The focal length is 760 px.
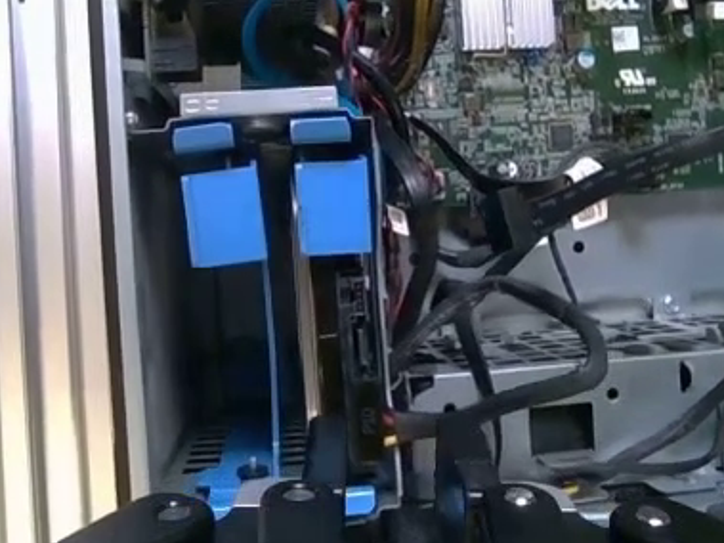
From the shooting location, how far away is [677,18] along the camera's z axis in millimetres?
359

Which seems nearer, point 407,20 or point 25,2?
point 407,20

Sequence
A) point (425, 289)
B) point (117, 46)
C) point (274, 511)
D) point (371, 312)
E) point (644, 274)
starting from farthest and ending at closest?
point (644, 274)
point (425, 289)
point (371, 312)
point (117, 46)
point (274, 511)

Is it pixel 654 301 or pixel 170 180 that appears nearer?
pixel 170 180

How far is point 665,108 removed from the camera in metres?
0.36

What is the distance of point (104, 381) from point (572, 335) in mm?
220

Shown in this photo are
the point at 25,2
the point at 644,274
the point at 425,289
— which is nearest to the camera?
the point at 425,289

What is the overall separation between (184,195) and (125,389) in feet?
0.18

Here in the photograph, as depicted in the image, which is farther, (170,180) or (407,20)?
(407,20)

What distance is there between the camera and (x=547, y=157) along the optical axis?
357 mm

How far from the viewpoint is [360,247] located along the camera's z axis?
0.695 feet

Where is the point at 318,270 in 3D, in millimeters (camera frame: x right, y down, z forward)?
(-13, 0, 215)

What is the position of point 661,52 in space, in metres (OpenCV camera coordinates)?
(0.144, -0.105, 0.361)

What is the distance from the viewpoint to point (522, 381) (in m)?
0.28

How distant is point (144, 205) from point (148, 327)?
0.04 m

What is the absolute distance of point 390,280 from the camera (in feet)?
0.88

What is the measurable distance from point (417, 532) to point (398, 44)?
0.563 ft

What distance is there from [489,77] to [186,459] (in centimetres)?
21.6

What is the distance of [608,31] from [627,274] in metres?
0.12

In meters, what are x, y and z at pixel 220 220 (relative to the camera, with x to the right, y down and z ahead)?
(-0.039, -0.014, 0.208)

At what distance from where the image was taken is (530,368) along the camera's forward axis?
0.28m

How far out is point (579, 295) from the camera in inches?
14.81

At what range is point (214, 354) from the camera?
0.35m
